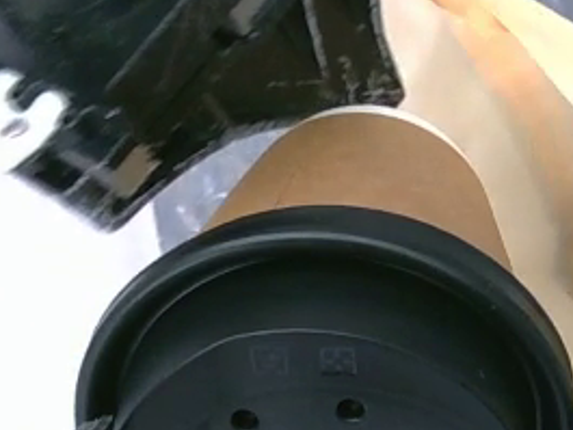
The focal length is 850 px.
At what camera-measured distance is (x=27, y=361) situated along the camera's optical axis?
0.71 meters

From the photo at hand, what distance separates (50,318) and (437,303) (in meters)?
0.65

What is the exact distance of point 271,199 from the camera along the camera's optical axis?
0.15m

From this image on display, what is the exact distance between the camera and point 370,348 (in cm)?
11.9

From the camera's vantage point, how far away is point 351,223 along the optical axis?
13.0cm

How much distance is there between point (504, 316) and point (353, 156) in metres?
0.06

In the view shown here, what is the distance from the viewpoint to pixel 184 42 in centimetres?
18.3

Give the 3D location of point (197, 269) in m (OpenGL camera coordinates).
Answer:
(-0.014, -0.009, -0.134)

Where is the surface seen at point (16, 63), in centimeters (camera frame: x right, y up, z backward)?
(-5.7, 3.1, -18.9)

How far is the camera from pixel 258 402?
0.417 ft

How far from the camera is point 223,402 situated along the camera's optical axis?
0.13m

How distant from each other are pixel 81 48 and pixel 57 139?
2.0 cm

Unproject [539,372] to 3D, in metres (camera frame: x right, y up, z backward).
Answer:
(0.040, -0.025, -0.129)

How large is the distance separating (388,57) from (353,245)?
14.9 cm

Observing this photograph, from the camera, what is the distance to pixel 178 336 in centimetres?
13.1

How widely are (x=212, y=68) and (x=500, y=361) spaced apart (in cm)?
9.9

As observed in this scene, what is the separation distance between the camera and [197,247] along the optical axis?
0.13 meters

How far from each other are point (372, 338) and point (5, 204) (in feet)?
2.17
